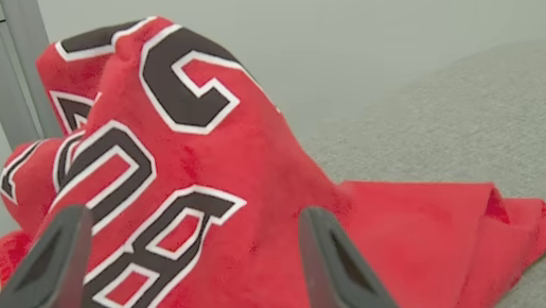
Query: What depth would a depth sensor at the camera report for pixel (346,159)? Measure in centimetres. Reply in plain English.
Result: 40.4cm, roughly.
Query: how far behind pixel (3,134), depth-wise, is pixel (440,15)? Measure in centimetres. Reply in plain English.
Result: Around 34.3cm, I think.
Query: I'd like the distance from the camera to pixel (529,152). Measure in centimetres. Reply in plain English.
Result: About 40.1cm.
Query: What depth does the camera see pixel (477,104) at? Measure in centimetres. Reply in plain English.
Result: 47.9cm or so.
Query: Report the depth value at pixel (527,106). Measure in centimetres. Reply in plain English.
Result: 47.0cm, roughly.
